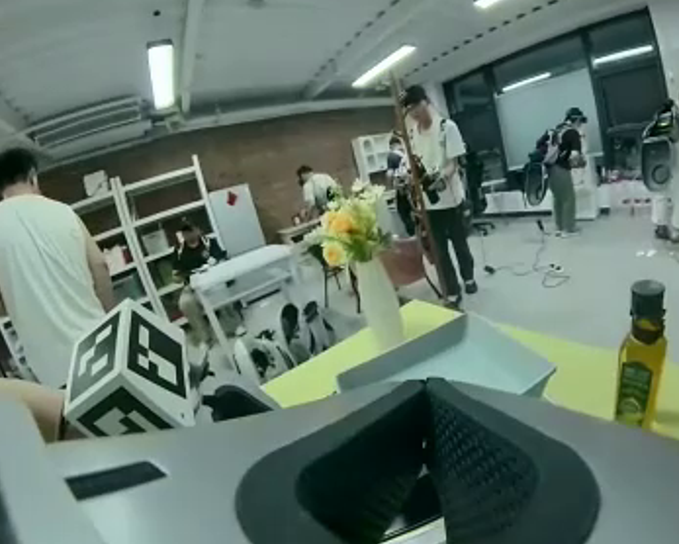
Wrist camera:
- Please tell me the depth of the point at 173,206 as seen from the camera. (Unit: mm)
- The camera is 3988 mm from the point at 173,206.
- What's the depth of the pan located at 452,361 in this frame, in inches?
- About 14.2 in from the camera.
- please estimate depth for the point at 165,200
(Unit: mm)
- I'd say 3931 mm.
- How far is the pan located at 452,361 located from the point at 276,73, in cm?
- ~435.1 cm
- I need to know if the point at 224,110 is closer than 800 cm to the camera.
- yes
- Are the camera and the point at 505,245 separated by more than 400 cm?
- no
